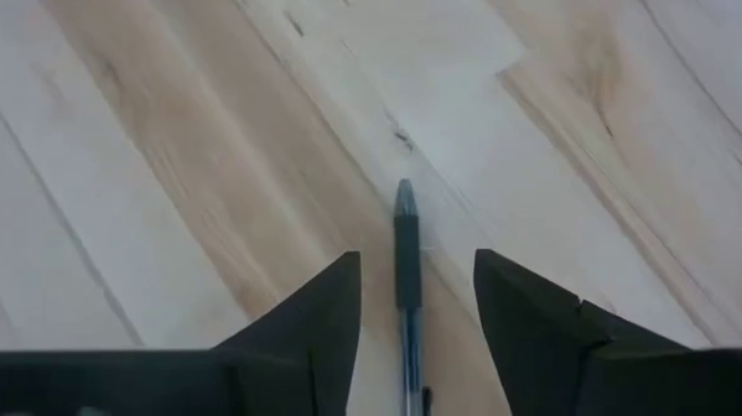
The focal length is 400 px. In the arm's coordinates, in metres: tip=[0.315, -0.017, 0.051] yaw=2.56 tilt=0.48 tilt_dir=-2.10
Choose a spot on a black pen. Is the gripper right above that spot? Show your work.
Black pen: pixel (405, 238)
Going straight down, the gripper lands at: (410, 256)
Gap right in the picture ≈ -0.003 m
Gap up in the picture ≈ 0.008 m
Picture right, in the arm's axes = (cos(yaw), sin(yaw)) = (cos(2.56), sin(2.56)) = (-0.836, 0.549)
Picture up, in the arm's axes = (-sin(yaw), cos(yaw)) = (-0.549, -0.836)
Move = gap right * picture right + gap up * picture up = -0.003 * (-0.836, 0.549) + 0.008 * (-0.549, -0.836) = (-0.002, -0.008) m
New position = tip + move = (0.315, -0.017) + (-0.002, -0.008) = (0.313, -0.025) m
Distance to move = sqrt((-0.002)^2 + (-0.008)^2) = 0.008 m
Lined up (within 0.02 m)? 0.008 < 0.02, so yes
